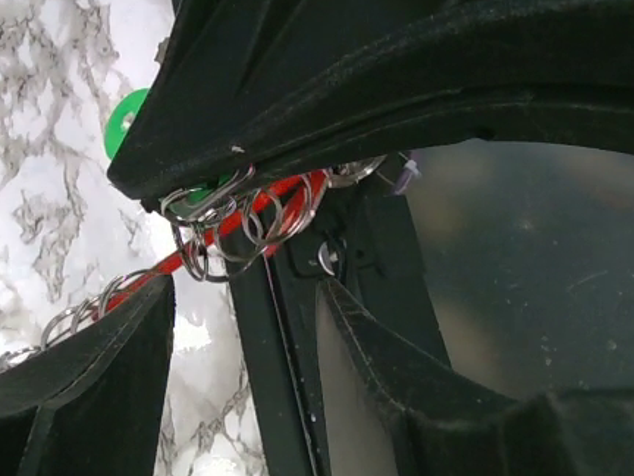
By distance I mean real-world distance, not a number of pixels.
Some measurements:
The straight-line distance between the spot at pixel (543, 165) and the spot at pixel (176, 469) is 17 in.
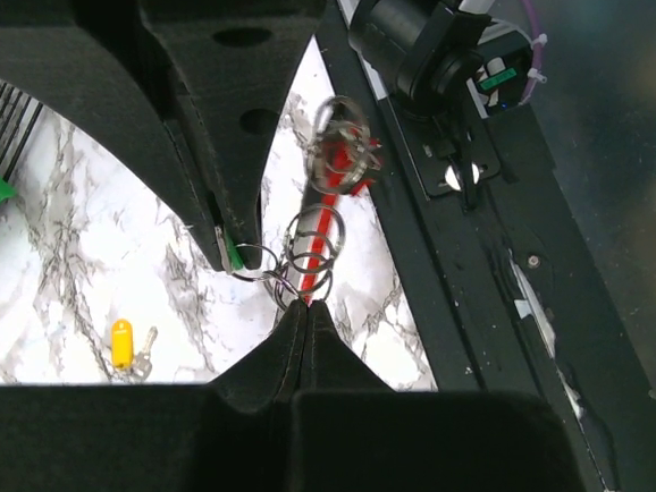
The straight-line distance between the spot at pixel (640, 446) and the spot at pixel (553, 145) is 10 in.
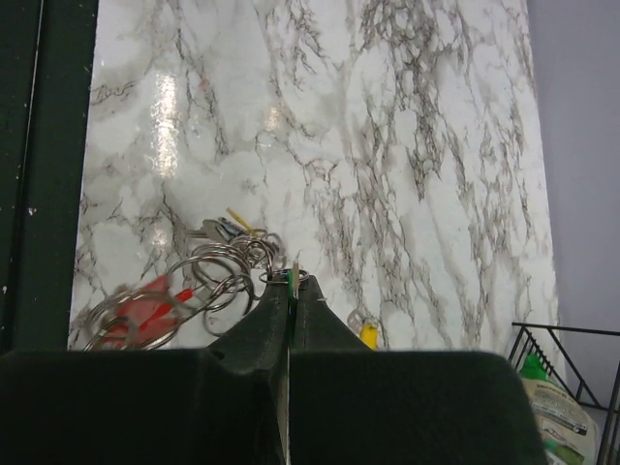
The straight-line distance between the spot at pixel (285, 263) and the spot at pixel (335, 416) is 14 in.
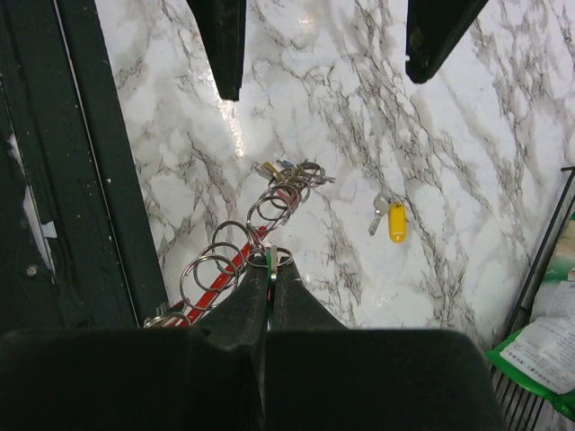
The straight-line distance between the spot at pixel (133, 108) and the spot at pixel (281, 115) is 6 in.
